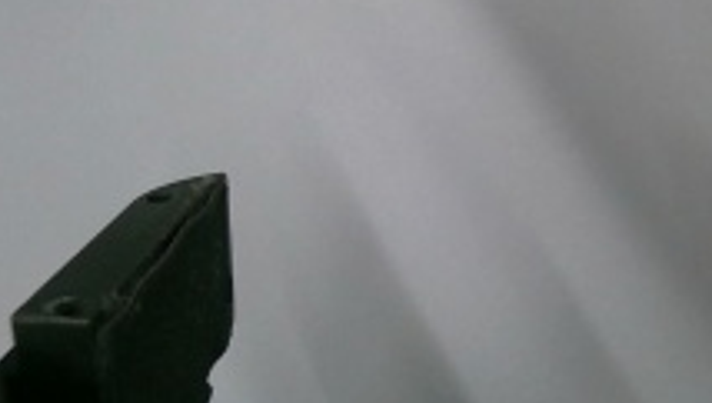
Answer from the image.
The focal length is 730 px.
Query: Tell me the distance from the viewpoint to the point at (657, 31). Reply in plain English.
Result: Seen from the camera, the point at (657, 31) lies at a depth of 0.156 m.
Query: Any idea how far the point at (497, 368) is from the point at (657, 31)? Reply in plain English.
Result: The vector from the point at (497, 368) to the point at (657, 31) has a length of 0.083 m.
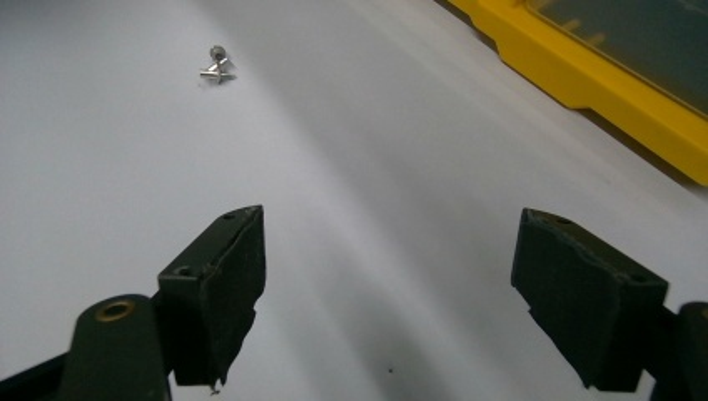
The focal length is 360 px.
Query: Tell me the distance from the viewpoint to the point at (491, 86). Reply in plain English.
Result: Seen from the camera, the point at (491, 86) lies at a depth of 0.207 m.
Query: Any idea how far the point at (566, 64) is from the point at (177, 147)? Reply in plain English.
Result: The vector from the point at (566, 64) to the point at (177, 147) has a length of 0.211 m.
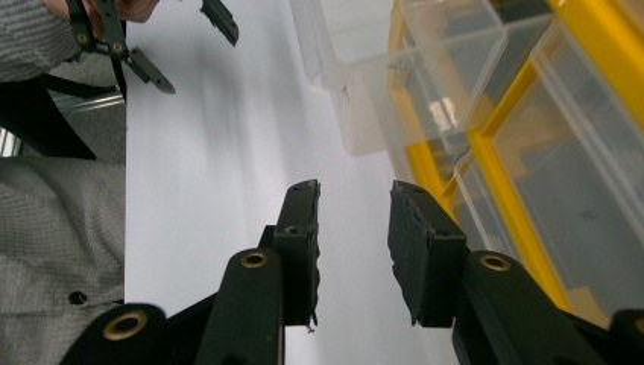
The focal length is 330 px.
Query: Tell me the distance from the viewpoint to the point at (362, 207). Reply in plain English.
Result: Seen from the camera, the point at (362, 207) lies at a depth of 0.314 m.
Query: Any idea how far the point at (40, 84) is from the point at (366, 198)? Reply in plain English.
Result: The vector from the point at (40, 84) to the point at (366, 198) has a length of 0.459 m.
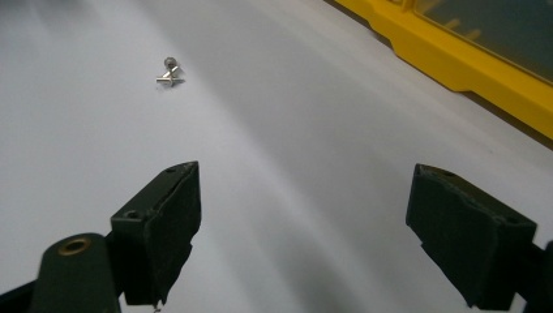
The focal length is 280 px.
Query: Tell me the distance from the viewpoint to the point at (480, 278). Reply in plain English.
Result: Seen from the camera, the point at (480, 278) lies at a depth of 0.068 m.
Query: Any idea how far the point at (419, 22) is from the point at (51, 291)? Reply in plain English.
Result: The vector from the point at (419, 22) to the point at (51, 291) has a length of 0.226 m.
